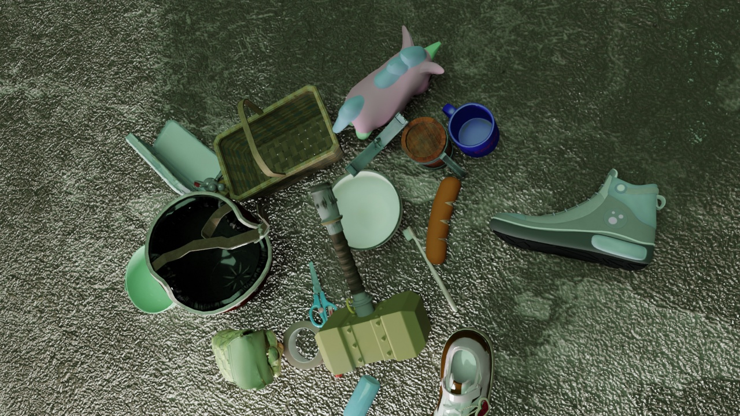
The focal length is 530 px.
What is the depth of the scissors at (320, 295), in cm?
104.7
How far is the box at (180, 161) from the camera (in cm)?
116.5
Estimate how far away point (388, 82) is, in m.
0.92
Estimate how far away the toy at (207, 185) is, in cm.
106.4
